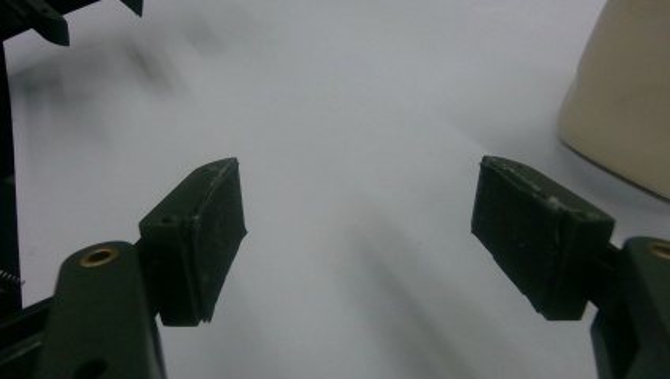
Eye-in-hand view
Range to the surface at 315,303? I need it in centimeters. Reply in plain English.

The surface at 315,303 appears at a camera distance of 16.0 cm.

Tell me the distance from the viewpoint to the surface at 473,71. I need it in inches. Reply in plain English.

From where the picture was taken, the surface at 473,71 is about 9.7 in away.

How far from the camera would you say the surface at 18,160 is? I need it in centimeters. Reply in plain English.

The z-distance from the camera to the surface at 18,160 is 27.6 cm.

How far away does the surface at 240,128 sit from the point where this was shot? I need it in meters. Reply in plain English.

The range from the camera to the surface at 240,128 is 0.251 m.

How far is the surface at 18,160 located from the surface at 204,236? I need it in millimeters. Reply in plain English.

Measured point to point, the surface at 18,160 and the surface at 204,236 are 305 mm apart.

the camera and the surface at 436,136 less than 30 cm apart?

yes

